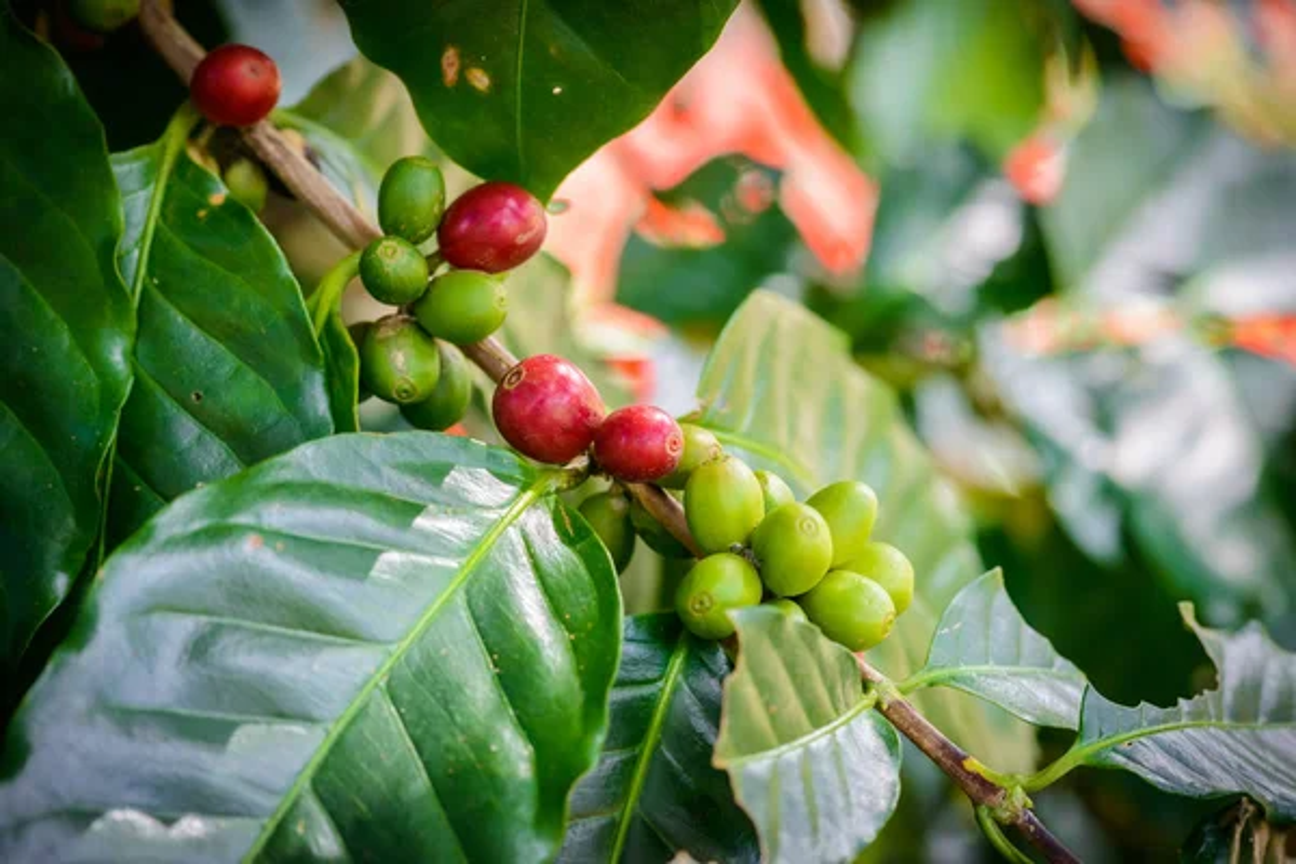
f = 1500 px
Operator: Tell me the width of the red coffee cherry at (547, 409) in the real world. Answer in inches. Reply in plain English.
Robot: The red coffee cherry at (547, 409): about 0.5 in.
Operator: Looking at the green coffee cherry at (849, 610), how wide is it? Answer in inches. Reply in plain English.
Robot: Best guess: 0.5 in.
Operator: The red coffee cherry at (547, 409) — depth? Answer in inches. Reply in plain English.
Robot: About 8.0 in from the camera.
